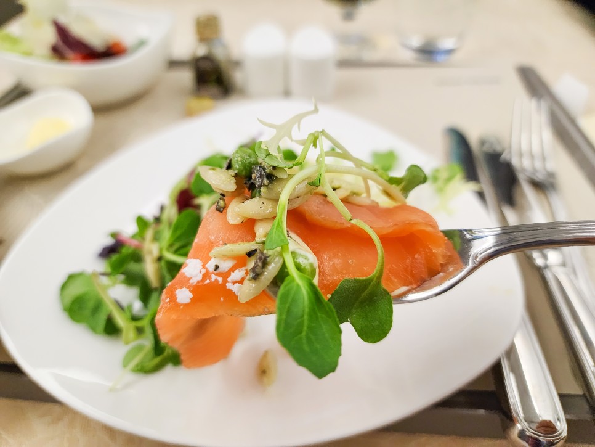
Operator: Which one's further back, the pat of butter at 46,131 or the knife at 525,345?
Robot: the pat of butter
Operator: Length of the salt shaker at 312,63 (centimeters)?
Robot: about 4.8 centimeters
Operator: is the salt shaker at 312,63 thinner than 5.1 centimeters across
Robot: yes
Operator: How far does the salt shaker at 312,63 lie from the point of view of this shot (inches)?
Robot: about 14.7 inches
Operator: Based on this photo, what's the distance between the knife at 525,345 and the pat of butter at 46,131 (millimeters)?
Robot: about 281 millimeters
